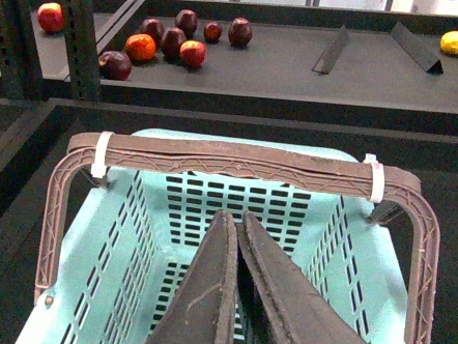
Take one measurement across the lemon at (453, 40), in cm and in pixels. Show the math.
Real span: about 8.1 cm
Opposite edges: (453, 30), (453, 56)
Span in pixels = 56 - 30 = 26 px
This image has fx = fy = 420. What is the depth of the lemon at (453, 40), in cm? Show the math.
Depth = focal length * real span / span in pixels = 420 * 8.1 / 26 = 130.8 cm
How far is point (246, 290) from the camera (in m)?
0.08
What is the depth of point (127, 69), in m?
1.08
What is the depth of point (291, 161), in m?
0.30
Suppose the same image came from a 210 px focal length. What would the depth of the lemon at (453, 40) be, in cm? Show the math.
Depth = focal length * real span / span in pixels = 210 * 8.1 / 26 = 65.4 cm
